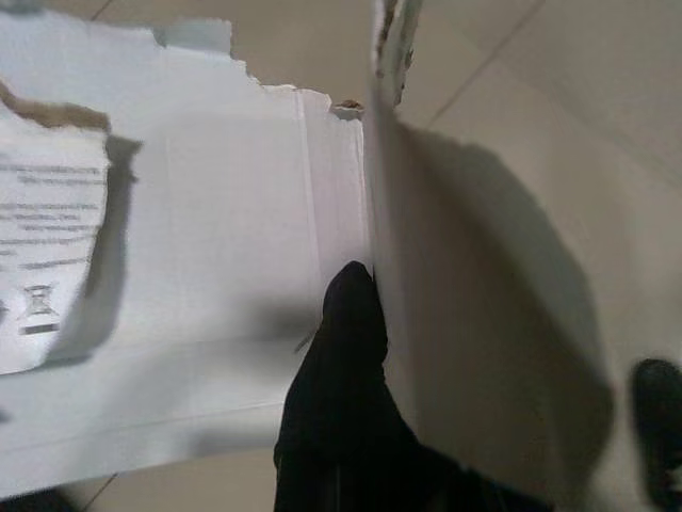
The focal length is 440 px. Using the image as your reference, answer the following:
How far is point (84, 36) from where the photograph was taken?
0.113 meters

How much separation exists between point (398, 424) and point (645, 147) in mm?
651

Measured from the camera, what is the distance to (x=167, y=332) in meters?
0.111

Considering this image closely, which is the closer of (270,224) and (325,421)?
(325,421)

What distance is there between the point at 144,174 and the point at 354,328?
0.245ft

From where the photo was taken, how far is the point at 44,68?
109mm

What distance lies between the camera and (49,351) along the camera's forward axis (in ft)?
0.336

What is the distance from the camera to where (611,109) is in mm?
570

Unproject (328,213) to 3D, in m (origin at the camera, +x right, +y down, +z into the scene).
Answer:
(-0.005, -0.013, 0.119)

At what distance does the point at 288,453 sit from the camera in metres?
0.060

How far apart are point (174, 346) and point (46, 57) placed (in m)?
0.083

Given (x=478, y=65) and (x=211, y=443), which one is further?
(x=478, y=65)

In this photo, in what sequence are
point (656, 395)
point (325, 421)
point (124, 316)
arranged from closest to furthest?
point (325, 421) < point (124, 316) < point (656, 395)

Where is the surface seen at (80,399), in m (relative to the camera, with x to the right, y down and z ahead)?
(-0.066, 0.034, 0.106)

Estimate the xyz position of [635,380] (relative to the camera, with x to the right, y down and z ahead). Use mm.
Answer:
(347, 142, 512)

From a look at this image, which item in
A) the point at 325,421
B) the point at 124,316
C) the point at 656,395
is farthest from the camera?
the point at 656,395

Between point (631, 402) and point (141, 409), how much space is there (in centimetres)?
58.0

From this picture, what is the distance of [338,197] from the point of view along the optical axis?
4.70 inches

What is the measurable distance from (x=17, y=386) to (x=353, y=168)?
10.1cm

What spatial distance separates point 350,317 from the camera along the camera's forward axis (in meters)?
0.078

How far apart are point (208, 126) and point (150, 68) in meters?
0.023

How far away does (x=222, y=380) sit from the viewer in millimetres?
113

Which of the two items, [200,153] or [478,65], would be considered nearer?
[200,153]
